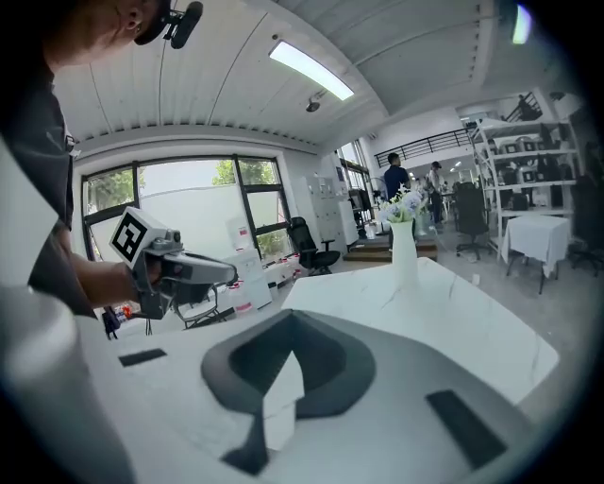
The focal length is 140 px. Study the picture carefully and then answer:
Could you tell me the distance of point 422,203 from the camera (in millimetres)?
354

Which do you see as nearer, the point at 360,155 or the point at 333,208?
the point at 333,208

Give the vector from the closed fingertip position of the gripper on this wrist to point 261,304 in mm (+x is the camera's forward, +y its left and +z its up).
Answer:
(1819, 471, -874)

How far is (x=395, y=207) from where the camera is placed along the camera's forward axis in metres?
0.387

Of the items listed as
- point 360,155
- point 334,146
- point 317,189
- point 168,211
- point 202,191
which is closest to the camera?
point 168,211

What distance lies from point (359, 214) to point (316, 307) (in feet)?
13.297

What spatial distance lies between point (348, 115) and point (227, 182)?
2721 millimetres

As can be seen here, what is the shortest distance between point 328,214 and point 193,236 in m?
2.509

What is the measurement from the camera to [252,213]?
2664 millimetres

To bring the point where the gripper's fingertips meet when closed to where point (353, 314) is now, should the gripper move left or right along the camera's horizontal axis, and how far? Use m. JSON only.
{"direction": "right", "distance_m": 0.186}

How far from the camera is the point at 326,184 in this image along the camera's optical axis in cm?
287.9

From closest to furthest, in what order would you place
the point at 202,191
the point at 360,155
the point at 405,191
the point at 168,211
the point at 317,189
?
the point at 405,191 < the point at 168,211 < the point at 202,191 < the point at 317,189 < the point at 360,155

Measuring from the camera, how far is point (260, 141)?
2293 millimetres

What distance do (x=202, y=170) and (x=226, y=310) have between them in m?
2.280

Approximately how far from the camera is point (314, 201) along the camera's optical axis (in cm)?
262.0

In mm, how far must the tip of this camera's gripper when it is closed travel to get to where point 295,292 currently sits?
560

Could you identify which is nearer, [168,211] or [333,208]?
[168,211]

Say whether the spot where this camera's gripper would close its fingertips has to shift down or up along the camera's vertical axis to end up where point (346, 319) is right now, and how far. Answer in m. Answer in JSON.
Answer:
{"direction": "down", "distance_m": 0.181}

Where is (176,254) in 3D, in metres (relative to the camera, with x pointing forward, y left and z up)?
(0.177, 0.177, -0.021)

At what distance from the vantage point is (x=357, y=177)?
13.941ft

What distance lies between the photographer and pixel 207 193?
6.912 ft

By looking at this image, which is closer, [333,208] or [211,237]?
[211,237]

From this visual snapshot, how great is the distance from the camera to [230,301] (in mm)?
1675

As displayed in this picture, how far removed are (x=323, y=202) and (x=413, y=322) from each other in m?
2.703

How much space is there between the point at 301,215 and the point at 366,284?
245.3 cm

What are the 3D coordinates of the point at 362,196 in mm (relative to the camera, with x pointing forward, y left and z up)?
(4026, -2093, 1378)

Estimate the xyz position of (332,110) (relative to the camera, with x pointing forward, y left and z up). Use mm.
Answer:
(2001, -688, 2383)
